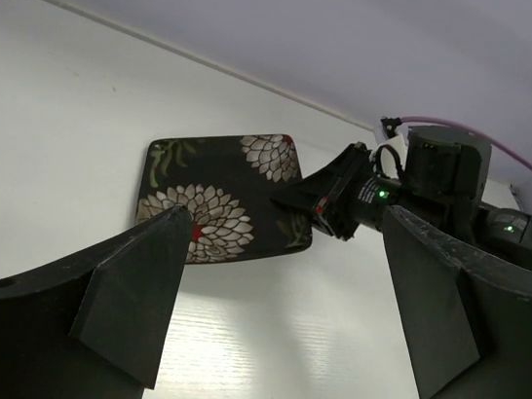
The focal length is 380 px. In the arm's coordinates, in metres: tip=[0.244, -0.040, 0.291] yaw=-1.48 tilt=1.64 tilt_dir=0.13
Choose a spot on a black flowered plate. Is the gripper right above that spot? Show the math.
Black flowered plate: pixel (224, 177)
Where the gripper would land: (144, 385)
Error right in the image ≈ 0.027 m
Error up in the image ≈ 0.220 m
Image right, in the arm's axes = (cos(yaw), sin(yaw)) = (cos(-1.48), sin(-1.48)) = (0.091, -0.996)
Image up, in the arm's axes = (-sin(yaw), cos(yaw)) = (0.996, 0.091)
Move = error right × image right + error up × image up = 0.027 × (0.091, -0.996) + 0.220 × (0.996, 0.091) = (0.222, -0.007) m
Goal = tip + move = (0.244, -0.040) + (0.222, -0.007) = (0.466, -0.047) m
Length of the move = √(0.222² + (-0.007)²) = 0.222 m
Lined up (within 0.02 m)? 0.222 ≥ 0.02, so no
